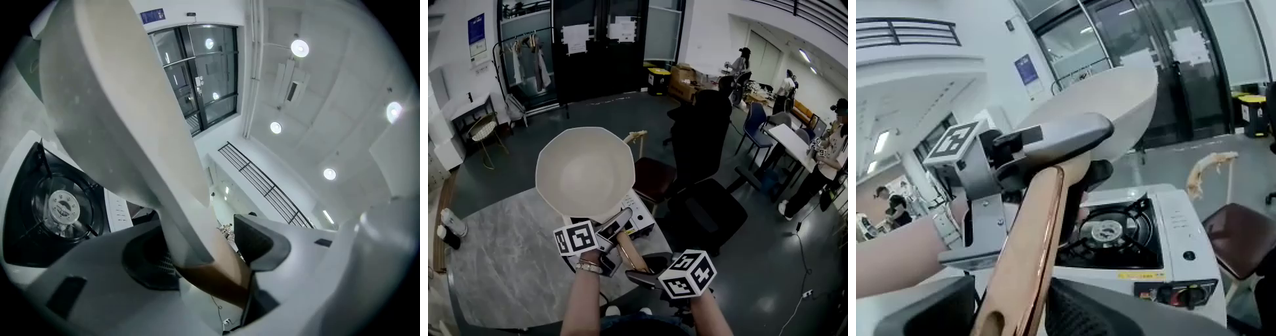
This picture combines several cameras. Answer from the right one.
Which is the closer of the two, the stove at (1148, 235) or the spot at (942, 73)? stove at (1148, 235)
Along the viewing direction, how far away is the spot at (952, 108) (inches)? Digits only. 135.8
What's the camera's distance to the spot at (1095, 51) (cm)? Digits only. 265.7
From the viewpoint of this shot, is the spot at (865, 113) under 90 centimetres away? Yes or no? No
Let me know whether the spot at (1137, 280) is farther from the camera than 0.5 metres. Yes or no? No
